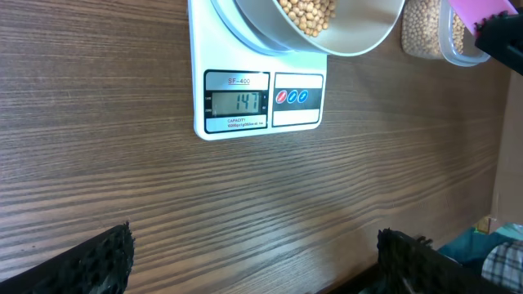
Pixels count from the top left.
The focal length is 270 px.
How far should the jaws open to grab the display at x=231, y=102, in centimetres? around 1.9 centimetres
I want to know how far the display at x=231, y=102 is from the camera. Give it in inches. around 9.5 inches
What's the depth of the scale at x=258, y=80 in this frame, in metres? around 0.251 metres
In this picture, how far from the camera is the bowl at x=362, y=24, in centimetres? around 23.5 centimetres
